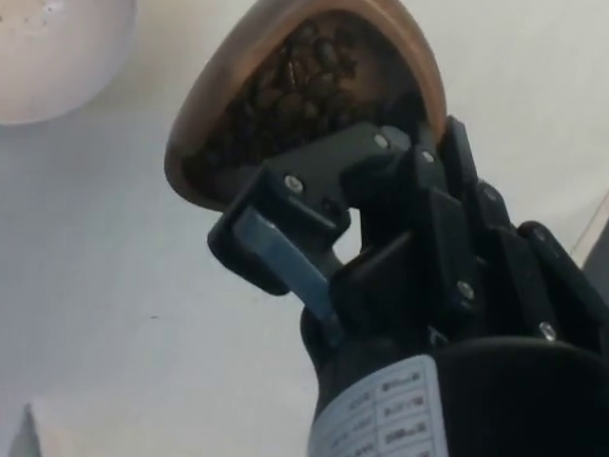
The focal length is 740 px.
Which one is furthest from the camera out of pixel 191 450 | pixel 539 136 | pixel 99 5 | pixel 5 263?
pixel 191 450

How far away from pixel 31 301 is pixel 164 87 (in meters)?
0.162

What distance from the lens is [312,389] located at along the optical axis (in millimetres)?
589

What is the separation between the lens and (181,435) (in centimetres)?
57.3

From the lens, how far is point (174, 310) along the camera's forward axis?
507mm

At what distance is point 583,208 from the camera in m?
0.570

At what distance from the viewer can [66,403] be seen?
52.3 cm

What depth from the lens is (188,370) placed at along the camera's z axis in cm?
53.9

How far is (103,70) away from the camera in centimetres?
35.7

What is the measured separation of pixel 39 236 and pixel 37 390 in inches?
4.87

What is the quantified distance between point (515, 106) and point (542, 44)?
0.141 feet

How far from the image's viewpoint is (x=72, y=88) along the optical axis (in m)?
0.364

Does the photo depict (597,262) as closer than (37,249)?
No

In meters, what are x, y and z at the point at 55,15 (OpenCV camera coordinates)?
(-0.123, -0.106, 0.377)

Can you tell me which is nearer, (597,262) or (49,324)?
(49,324)

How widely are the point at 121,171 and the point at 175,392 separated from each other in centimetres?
18.8

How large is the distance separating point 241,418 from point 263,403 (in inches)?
0.83

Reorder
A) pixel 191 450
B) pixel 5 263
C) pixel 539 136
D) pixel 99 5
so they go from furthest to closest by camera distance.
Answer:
pixel 191 450 > pixel 539 136 > pixel 5 263 > pixel 99 5

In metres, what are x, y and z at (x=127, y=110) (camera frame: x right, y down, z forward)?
(-0.099, -0.066, 0.421)

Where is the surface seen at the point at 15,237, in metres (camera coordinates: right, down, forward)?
(-0.169, 0.006, 0.443)

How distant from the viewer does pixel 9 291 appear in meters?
0.461

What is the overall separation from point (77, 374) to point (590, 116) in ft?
1.304

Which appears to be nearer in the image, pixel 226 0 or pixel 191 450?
pixel 226 0
